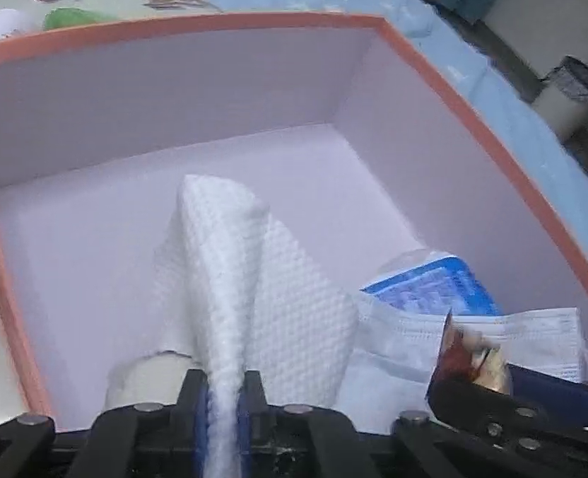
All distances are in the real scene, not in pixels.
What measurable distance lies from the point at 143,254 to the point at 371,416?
17.5cm

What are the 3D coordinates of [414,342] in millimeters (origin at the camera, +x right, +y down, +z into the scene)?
(74, 62, 311)

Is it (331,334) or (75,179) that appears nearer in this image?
(331,334)

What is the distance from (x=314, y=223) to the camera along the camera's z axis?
39.8 cm

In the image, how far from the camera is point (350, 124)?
0.453 meters

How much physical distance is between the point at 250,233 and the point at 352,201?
0.248 m

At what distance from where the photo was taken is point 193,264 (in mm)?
175

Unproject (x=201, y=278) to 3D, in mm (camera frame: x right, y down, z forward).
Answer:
(-30, 13, 170)

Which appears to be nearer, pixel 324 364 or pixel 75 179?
pixel 324 364

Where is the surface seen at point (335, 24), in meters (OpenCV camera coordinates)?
(0.034, -0.159, 0.371)

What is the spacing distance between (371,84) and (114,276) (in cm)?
25.2

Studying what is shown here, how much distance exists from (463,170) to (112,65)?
24.8 cm

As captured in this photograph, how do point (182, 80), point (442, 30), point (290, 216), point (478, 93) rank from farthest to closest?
1. point (442, 30)
2. point (478, 93)
3. point (290, 216)
4. point (182, 80)

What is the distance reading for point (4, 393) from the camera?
0.252 meters

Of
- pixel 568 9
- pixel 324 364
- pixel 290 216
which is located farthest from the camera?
pixel 568 9

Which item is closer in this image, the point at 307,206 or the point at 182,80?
the point at 182,80

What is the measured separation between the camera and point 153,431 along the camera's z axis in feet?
0.316

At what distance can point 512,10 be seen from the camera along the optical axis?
79.60 inches

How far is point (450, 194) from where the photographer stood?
383 millimetres

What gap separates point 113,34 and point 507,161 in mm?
261

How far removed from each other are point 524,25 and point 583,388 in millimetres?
2246

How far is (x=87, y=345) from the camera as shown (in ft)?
0.937

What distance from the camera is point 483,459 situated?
8.5 cm
